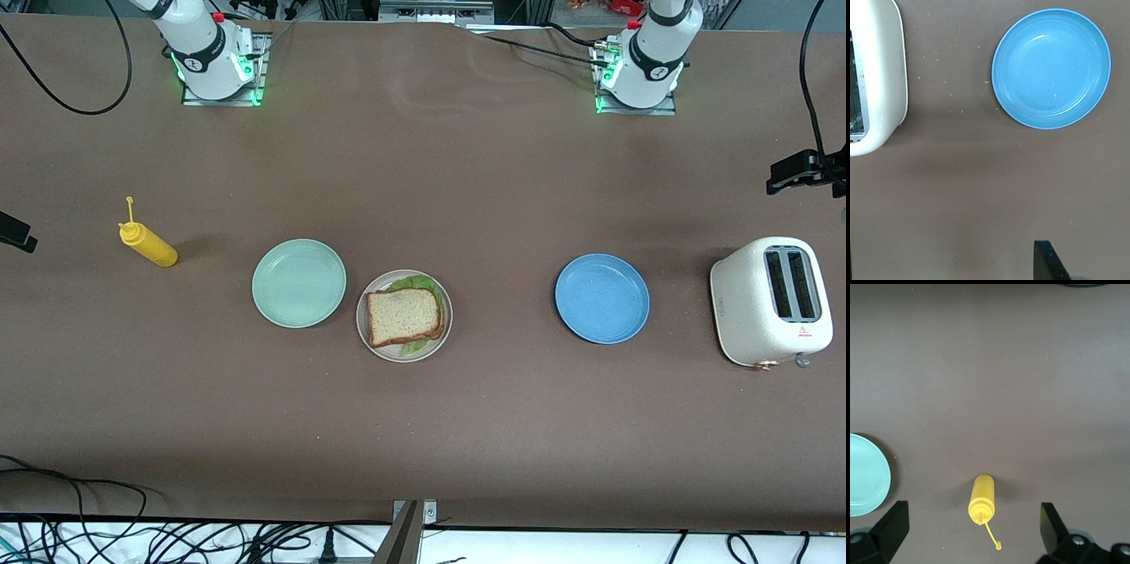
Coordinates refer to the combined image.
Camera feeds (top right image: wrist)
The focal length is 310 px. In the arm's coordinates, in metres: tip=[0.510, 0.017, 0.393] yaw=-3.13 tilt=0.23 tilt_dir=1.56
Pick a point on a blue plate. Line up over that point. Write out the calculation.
Blue plate: at (1052, 69)
Spot straight below the gripper: (957, 93)
Error right in the image ≈ 0.164 m
Error up in the image ≈ 0.039 m
Image right, in the arm's axes = (cos(yaw), sin(yaw)) = (cos(-3.13), sin(-3.13)) = (-1.000, -0.012)
Image up, in the arm's axes = (-sin(yaw), cos(yaw)) = (0.012, -1.000)
Move = error right * image right + error up * image up = 0.164 * (-1.000, -0.012) + 0.039 * (0.012, -1.000) = (-0.164, -0.041) m
Target = tip + move = (0.510, 0.017) + (-0.164, -0.041) = (0.346, -0.024) m
Length of the move = sqrt((-0.164)^2 + (-0.041)^2) = 0.169 m
Already lined up (within 0.02 m)? 0.169 >= 0.02, so no
